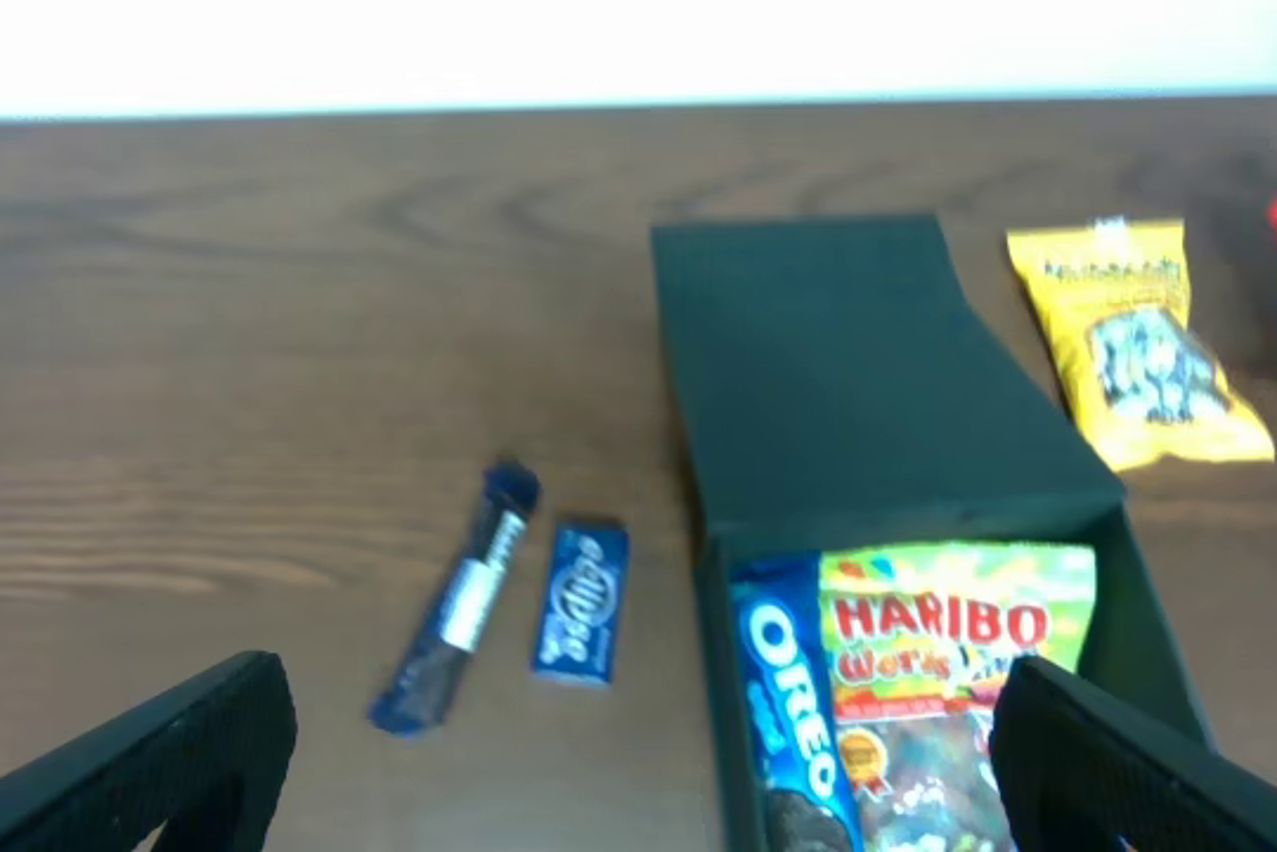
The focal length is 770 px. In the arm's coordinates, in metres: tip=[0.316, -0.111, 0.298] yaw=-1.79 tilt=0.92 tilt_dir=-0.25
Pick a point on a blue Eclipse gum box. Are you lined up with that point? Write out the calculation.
Blue Eclipse gum box: pixel (587, 578)
Going straight down, the gripper lands at: (600, 782)
Error right in the picture ~ -0.009 m
Error up in the picture ~ 0.093 m
Picture right, in the arm's axes = (cos(yaw), sin(yaw)) = (cos(-1.79), sin(-1.79)) = (-0.217, -0.976)
Picture up, in the arm's axes = (-sin(yaw), cos(yaw)) = (0.976, -0.217)
Move = error right * picture right + error up * picture up = -0.009 * (-0.217, -0.976) + 0.093 * (0.976, -0.217) = (0.093, -0.011) m
Target = tip + move = (0.316, -0.111) + (0.093, -0.011) = (0.409, -0.122) m
Distance to move = sqrt(0.093**2 + (-0.011)**2) = 0.094 m
Lined up (within 0.02 m)? 0.094 >= 0.02, so no
